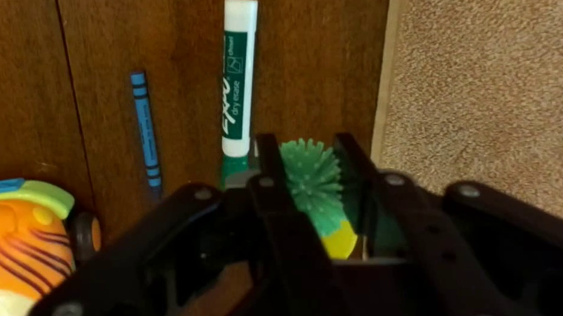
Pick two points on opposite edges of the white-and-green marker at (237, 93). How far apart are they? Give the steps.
Real span ≈ 1.8 cm
Edge pixels: (222, 93), (252, 94)
Apparent span = √((252 - 222)² + (94 - 93)²) = 30 px
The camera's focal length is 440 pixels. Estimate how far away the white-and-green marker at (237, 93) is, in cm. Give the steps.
Distance = focal length × real span / apparent span = 440 × 1.8 / 30 = 26.4 cm
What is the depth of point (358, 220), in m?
0.140
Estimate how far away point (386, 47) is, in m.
0.272
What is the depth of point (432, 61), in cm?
27.4
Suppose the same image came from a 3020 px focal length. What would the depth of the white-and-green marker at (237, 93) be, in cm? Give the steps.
Distance = focal length × real span / apparent span = 3020 × 1.8 / 30 = 181.2 cm
